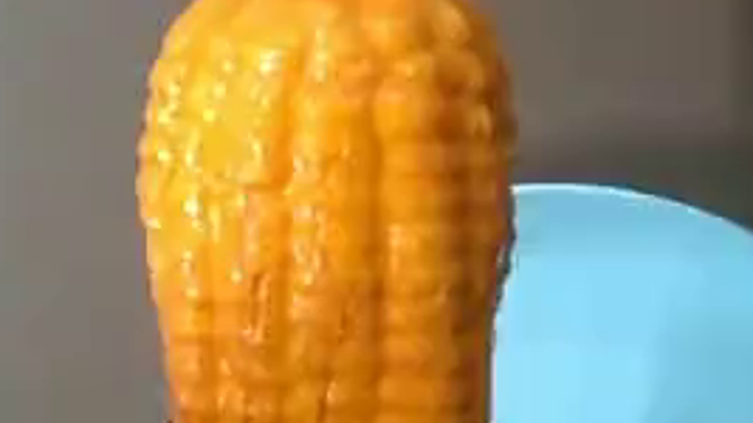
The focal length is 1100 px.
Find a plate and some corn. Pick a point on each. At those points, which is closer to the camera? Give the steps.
Plate: at (698, 399), depth: about 26.0 cm
Corn: at (328, 125), depth: about 11.2 cm
Compare the depths: 11.2 < 26.0
Closer: corn
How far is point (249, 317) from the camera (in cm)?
11.3
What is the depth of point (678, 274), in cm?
25.2
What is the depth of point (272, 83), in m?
0.113
